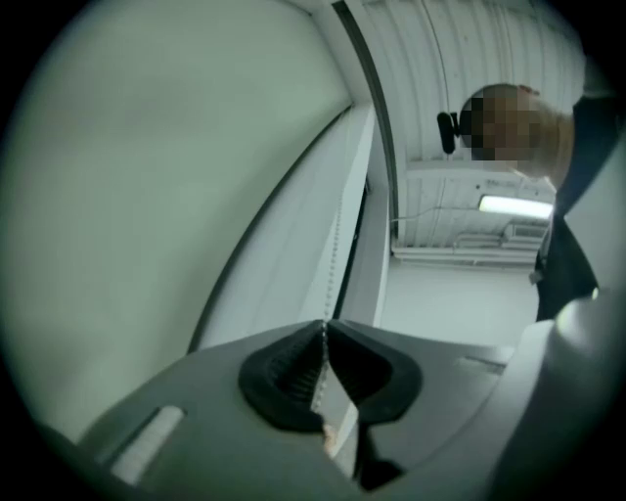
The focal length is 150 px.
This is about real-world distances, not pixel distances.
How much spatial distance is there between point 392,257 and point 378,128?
2.015 m

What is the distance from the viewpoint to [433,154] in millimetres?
1091

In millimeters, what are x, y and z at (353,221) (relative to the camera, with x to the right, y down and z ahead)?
(68, -56, 287)

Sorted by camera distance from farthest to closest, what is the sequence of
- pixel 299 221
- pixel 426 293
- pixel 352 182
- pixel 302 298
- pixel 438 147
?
pixel 426 293 > pixel 438 147 > pixel 352 182 > pixel 299 221 > pixel 302 298

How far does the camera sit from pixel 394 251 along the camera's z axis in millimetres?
2084

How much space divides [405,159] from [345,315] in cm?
141.2

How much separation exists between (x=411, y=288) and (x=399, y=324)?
0.596m

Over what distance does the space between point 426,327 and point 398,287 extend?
2.449 feet

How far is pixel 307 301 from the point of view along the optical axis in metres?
0.156

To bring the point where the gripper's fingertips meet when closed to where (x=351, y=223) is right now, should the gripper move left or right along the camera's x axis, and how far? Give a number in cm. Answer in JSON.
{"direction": "right", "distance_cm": 5.4}

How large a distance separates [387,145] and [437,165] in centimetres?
53.7

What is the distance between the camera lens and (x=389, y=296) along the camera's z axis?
2.102m

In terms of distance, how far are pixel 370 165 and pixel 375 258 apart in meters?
0.870

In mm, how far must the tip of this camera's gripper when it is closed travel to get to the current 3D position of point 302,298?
53

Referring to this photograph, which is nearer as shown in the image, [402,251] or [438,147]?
[438,147]

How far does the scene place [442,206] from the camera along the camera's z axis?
151.8cm

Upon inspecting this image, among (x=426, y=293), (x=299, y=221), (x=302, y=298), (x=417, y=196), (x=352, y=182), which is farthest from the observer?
(x=426, y=293)

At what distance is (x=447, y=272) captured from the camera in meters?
1.929

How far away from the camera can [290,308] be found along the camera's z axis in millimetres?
153

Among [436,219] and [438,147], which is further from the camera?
[436,219]

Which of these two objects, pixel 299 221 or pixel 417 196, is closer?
pixel 299 221

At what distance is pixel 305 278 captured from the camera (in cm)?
16.9

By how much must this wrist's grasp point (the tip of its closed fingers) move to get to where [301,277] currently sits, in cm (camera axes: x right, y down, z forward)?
(-2.9, -2.0, 6.1)

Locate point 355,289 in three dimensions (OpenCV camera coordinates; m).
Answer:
(0.238, 0.261, 0.935)

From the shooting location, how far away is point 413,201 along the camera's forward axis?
164.1 cm

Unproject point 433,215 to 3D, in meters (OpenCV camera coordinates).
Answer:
(1.552, -0.461, 1.678)

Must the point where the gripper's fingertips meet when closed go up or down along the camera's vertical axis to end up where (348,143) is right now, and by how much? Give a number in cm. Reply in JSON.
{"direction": "up", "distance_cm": 34.7}
